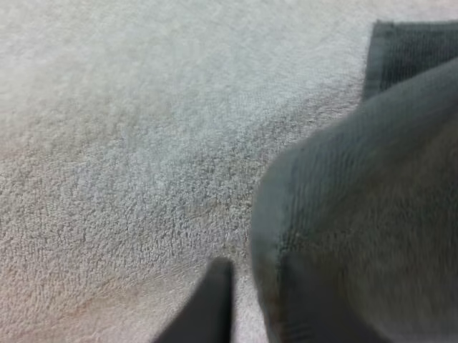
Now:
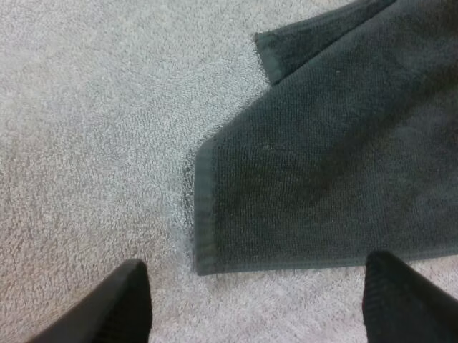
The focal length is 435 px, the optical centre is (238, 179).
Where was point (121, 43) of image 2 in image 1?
[243, 18]
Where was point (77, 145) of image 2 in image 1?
[192, 118]
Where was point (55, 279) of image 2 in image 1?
[161, 243]
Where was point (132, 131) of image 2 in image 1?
[244, 107]
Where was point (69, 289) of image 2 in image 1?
[172, 254]
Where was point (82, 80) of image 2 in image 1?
[203, 54]
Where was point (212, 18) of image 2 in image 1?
out of view
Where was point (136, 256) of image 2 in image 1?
[236, 232]
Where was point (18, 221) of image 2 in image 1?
[134, 185]
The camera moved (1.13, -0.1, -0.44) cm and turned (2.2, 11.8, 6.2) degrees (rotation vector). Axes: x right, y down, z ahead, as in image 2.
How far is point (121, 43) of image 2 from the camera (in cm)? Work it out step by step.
Match in image 1: (243, 18)
Lens distortion: small
Without the rotation = (243, 18) rotated by (-2.2, -11.8, -6.2) degrees = (136, 39)
Shift in x = 136 - 121 = 15 px
Pixels from centre = 136 - 238 = -102 px
Depth = (focal length · move right - pixels from centre · move ahead) / shift = (435 · 1.13 - (-102) · (-0.44)) / 15 = (491.55 - 44.88) / 15 = 446.67 / 15 = 29.8 cm
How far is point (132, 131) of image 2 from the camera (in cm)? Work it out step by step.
Match in image 1: (244, 107)
Lens distortion: small
Without the rotation = (244, 107) rotated by (-2.2, -11.8, -6.2) degrees = (147, 127)
Shift in x = 147 - 132 = 15 px
Pixels from centre = 147 - 238 = -91 px
Depth = (focal length · move right - pixels from centre · move ahead) / shift = (435 · 1.13 - (-91) · (-0.44)) / 15 = (491.55 - 40.04) / 15 = 451.51 / 15 = 30.1 cm
